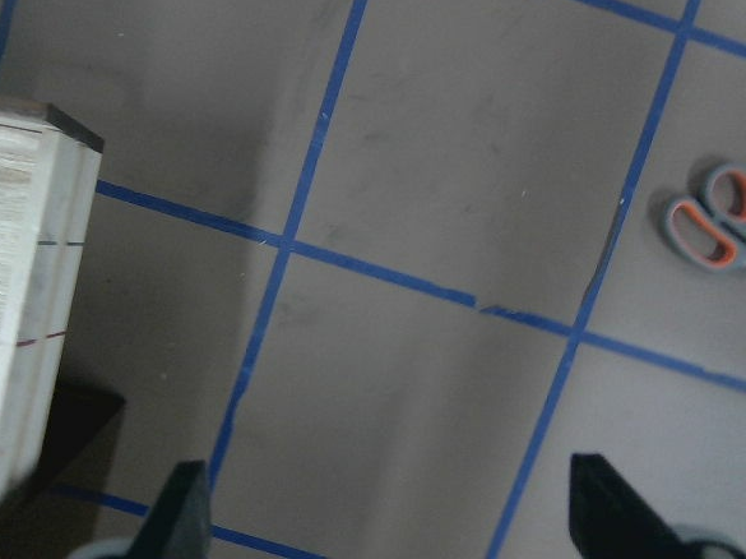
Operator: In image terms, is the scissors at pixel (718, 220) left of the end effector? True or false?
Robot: False
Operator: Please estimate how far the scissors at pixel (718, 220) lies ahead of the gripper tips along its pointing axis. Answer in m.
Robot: Approx. 0.299 meters
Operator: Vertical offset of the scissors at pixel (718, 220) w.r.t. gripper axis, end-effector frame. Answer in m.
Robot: Up: 0.054 meters
